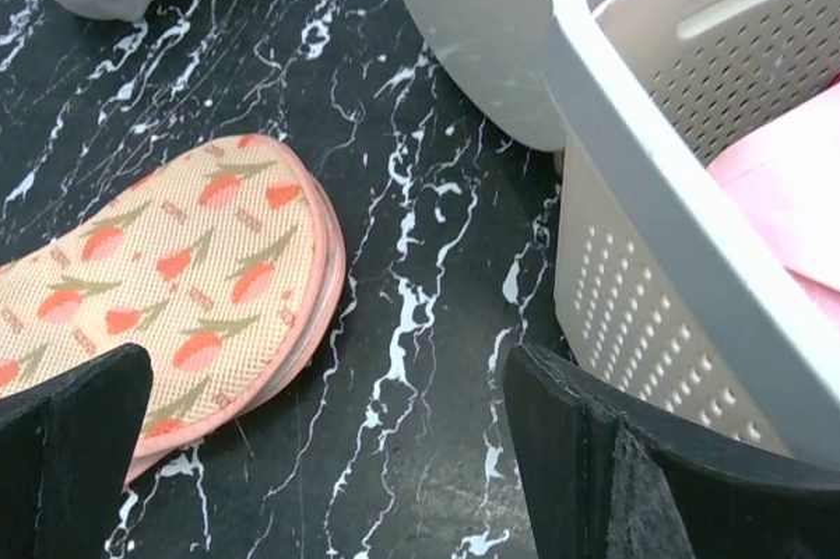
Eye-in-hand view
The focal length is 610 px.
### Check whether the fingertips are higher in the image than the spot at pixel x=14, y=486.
yes

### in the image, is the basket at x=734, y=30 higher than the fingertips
yes

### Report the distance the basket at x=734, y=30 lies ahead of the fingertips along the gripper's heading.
about 14.3 centimetres

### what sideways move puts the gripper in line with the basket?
right 15.8 centimetres

